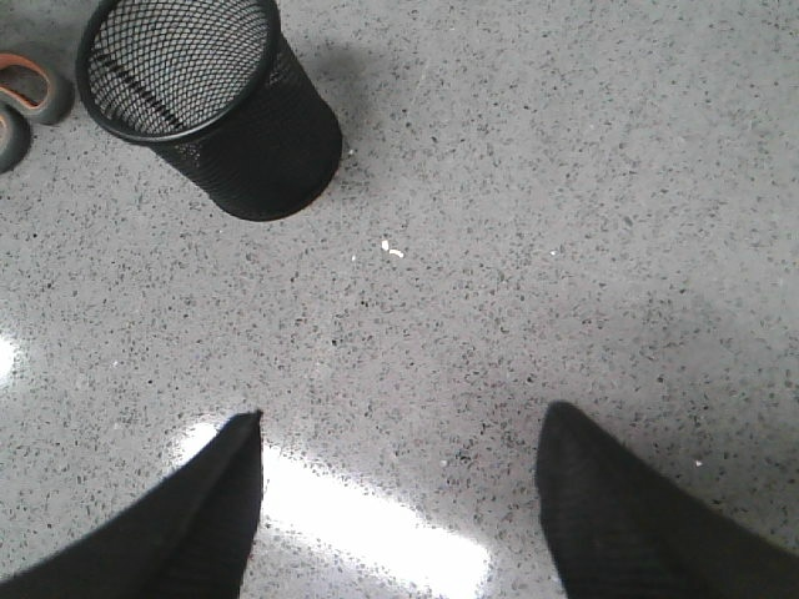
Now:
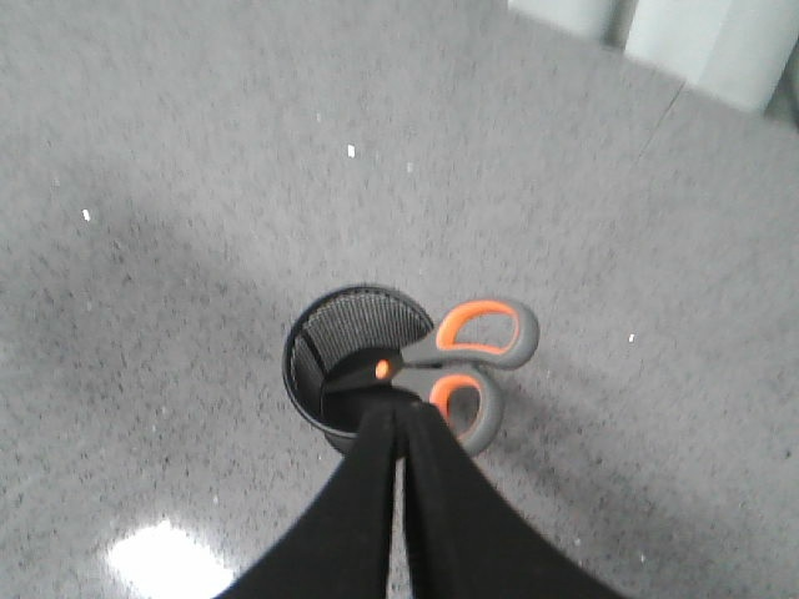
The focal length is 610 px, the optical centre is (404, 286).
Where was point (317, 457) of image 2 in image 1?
[215, 234]
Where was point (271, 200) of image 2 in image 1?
out of view
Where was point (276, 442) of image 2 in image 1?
[165, 232]
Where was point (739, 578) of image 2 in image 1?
[755, 215]
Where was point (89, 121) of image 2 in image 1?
out of view
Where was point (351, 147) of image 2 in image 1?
out of view
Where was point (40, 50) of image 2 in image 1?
out of view
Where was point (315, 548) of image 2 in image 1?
on the gripper
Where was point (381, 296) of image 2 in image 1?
out of view
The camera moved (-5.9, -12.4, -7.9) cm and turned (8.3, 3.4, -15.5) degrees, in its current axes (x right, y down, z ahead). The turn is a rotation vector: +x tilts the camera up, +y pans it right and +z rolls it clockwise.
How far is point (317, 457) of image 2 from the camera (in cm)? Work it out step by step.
In image 1: (215, 234)
Lens distortion: small
With the camera's turn undone = (215, 234) rotated by (-8.3, -3.4, 15.5) degrees = (186, 267)
Disparity in y = 267 - 457 = -190 px
Pixels from centre = 267 - 286 = -19 px
Depth = (focal length * move down - pixels from centre * move ahead) / disparity = (610 * (-12.4) - (-19) * (-7.9)) / (-190) = (-7564 - 150.1) / (-190) = -7714.1 / (-190) = 40.6 cm
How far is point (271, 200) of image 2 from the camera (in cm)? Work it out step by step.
In image 1: out of view, so can't triangulate
Estimated depth: about 50.2 cm
